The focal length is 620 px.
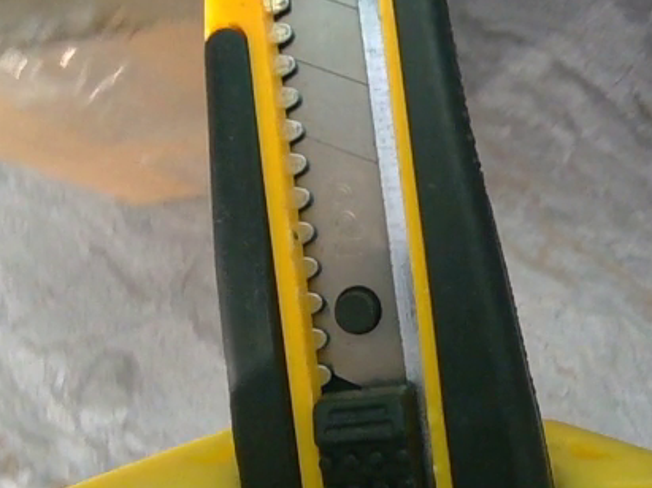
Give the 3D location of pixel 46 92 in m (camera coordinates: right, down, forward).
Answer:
(-0.079, -0.043, 0.183)

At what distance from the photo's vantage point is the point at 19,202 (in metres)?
0.356

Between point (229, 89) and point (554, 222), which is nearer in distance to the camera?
point (229, 89)

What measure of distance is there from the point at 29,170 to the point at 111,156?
0.136 metres

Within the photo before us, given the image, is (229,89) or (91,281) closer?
(229,89)

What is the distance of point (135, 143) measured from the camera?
237 mm

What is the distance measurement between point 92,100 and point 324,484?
157mm

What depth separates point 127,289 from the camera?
33.3 cm

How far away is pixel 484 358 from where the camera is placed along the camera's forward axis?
65 millimetres

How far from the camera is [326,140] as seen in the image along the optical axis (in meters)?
0.077

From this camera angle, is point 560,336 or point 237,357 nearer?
point 237,357

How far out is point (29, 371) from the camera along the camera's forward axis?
341 mm

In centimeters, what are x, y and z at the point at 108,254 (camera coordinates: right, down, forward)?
(-11.3, 0.5, 33.8)

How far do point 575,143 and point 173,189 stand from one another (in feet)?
0.641

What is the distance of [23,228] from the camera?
353mm

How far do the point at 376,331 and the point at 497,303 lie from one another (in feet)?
0.052

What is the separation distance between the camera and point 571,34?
0.289 metres
